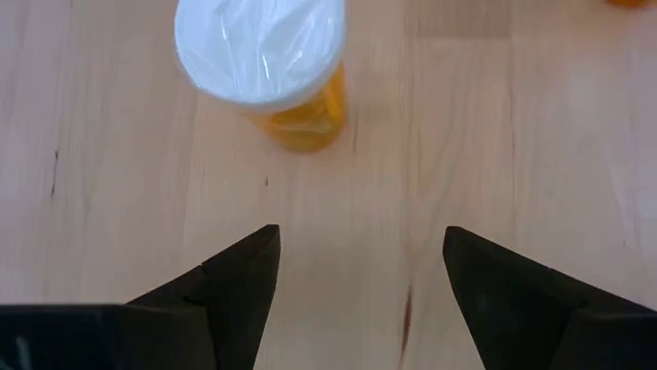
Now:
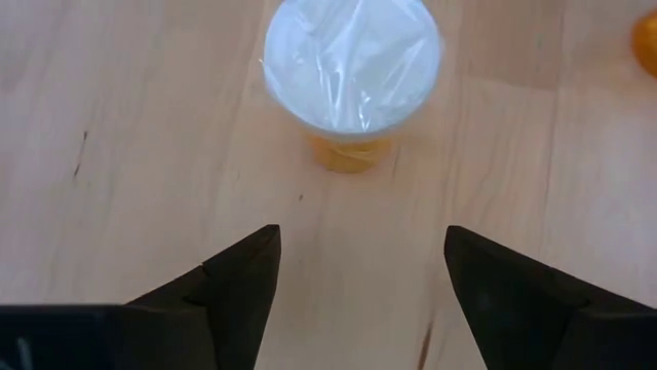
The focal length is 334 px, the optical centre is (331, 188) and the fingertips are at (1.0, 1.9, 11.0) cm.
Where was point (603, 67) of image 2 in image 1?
[557, 6]
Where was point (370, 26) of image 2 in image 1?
out of view
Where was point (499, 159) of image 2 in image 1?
[458, 119]
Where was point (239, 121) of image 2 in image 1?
[196, 119]
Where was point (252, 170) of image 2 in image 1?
[216, 165]
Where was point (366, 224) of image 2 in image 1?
[334, 202]
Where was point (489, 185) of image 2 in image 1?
[451, 148]
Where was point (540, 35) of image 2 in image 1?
out of view
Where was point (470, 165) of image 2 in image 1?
[430, 129]
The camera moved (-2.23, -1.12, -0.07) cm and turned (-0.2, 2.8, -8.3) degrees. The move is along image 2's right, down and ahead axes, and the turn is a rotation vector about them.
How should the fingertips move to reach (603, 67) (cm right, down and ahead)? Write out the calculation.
In image 1: (557, 6)
Lens distortion: small
With the camera's turn undone = (557, 6) rotated by (0.2, -2.8, 8.3) degrees = (557, 43)
Shift in x = 557 − 603 = -46 px
Pixels from centre = 557 − 331 = 226 px
Depth = (focal length × move right − pixels from centre × move ahead) / shift = (334 × (-2.23) − 226 × (-0.07)) / (-46) = (-744.82 − (-15.82)) / (-46) = -729 / (-46) = 15.8 cm
Right of the camera ≈ 13.1 cm
Down from the camera ≈ -5.8 cm
Offset = (right, down, depth) − fingertips = (13.1, -5.8, 15.8) − (1.0, 1.9, 11.0) = (12.1, -7.7, 4.8) cm
Would the fingertips close on that exact spot? no
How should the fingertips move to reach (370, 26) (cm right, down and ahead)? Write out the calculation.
In image 1: out of view, so can't triangulate
Depth by eye ≈ 8.6 cm
Right of the camera = (x − centre x) × depth / focal length = (370 − 331) × 8.6 / 334 = 1.0 cm
Down from the camera = (y − centre y) × depth / focal length = (26 − 188) × 8.6 / 334 = -4.2 cm
Offset = (right, down, depth) − fingertips = (1.0, -4.2, 8.6) − (1.0, 1.9, 11.0) = (0.0, -6.1, -2.4) cm
Would the fingertips close on that exact spot? no
